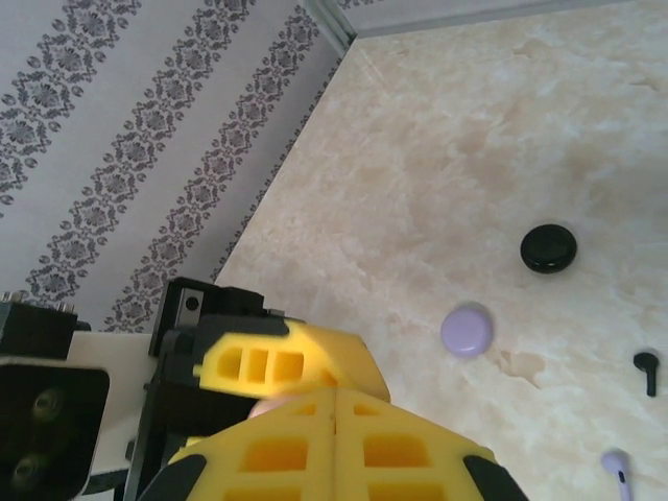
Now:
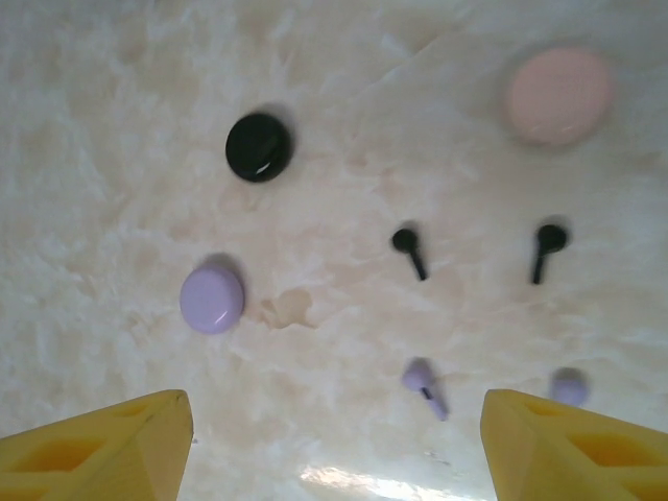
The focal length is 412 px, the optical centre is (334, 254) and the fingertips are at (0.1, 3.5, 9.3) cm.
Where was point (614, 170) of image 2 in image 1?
out of view
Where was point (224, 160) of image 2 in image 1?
[517, 245]
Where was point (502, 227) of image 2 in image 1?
out of view
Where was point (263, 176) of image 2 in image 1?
[543, 269]
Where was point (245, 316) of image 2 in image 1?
[484, 355]
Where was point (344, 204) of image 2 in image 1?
[602, 314]
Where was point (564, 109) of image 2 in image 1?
out of view
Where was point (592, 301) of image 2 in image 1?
out of view
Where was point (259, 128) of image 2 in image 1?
[557, 236]
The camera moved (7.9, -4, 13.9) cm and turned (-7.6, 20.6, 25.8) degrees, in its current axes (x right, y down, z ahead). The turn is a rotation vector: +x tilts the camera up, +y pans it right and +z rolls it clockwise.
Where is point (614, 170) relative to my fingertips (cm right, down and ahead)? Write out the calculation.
In image 1: out of view, so can't triangulate
Depth ≈ 20.9 cm
Right of the camera ≈ 14.4 cm
Down from the camera ≈ -4.3 cm
From the fingertips = (right, down, depth) - fingertips = (14.4, -4.3, 20.9) - (0.1, 3.5, 9.3) = (14.3, -7.8, 11.6) cm
Between the fingers? no
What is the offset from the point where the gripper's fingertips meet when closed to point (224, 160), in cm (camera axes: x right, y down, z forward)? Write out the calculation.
In image 1: (517, 245)
Lens distortion: small
Without the rotation = (517, 245) rotated by (7.6, -20.6, -25.8) degrees = (332, 151)
Shift in x = 332 - 224 = 108 px
Pixels from centre = 332 - 334 = -2 px
Depth = (focal length × move right - pixels from centre × move ahead) / shift = (412 × 7.9 - (-2) × 13.9) / 108 = (3254.8 - (-27.8)) / 108 = 3282.6 / 108 = 30.4 cm
Right of the camera = (x - centre x) × depth / focal length = (224 - 334) × 30.4 / 412 = -8.1 cm
Down from the camera = (y - centre y) × depth / focal length = (160 - 254) × 30.4 / 412 = -6.9 cm
From the fingertips = (right, down, depth) - fingertips = (-8.1, -6.9, 30.4) - (0.1, 3.5, 9.3) = (-8.2, -10.4, 21.1) cm
Between the fingers? no
